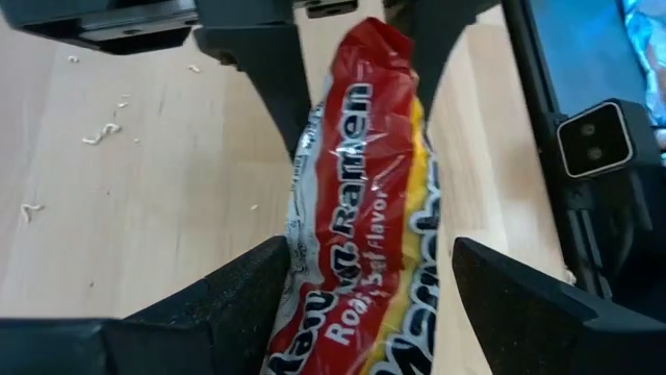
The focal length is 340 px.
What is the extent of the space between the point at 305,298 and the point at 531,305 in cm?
5.4

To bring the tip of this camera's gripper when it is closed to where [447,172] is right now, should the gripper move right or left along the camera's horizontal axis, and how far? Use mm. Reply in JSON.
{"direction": "right", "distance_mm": 71}

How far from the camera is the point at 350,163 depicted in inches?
3.67

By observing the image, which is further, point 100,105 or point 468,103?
point 468,103

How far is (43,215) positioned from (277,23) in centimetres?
16.5

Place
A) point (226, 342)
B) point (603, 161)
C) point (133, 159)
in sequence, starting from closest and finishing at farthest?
point (226, 342) < point (133, 159) < point (603, 161)

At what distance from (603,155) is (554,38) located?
0.141 meters

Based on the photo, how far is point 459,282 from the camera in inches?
3.95

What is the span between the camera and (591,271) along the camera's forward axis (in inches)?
9.69

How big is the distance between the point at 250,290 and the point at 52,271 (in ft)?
0.511

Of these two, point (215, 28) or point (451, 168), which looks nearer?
point (215, 28)

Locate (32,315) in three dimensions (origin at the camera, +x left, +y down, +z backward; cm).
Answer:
(14.7, 6.0, -16.2)

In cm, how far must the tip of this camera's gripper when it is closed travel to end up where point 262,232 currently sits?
10.5

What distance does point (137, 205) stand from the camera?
186 mm

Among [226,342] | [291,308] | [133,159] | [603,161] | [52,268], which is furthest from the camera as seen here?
[603,161]

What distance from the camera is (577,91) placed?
0.298m

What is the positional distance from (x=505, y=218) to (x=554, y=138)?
81 millimetres

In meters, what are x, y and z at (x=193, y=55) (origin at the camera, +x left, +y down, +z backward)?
(0.093, -0.088, -0.217)

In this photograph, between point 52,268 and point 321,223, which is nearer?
point 321,223

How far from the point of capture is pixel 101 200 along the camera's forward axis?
183mm

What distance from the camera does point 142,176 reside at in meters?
0.191

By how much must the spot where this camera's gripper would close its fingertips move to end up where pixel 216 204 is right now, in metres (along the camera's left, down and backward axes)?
(0.080, -0.011, -0.088)

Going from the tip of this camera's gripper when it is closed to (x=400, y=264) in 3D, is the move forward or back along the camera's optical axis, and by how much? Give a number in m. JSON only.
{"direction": "back", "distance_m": 0.022}

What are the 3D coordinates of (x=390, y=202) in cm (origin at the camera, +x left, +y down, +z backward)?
(-1.4, 0.3, -8.8)

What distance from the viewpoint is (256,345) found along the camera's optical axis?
0.081m

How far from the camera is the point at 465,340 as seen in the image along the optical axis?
0.701ft

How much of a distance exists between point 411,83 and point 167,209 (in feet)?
0.512
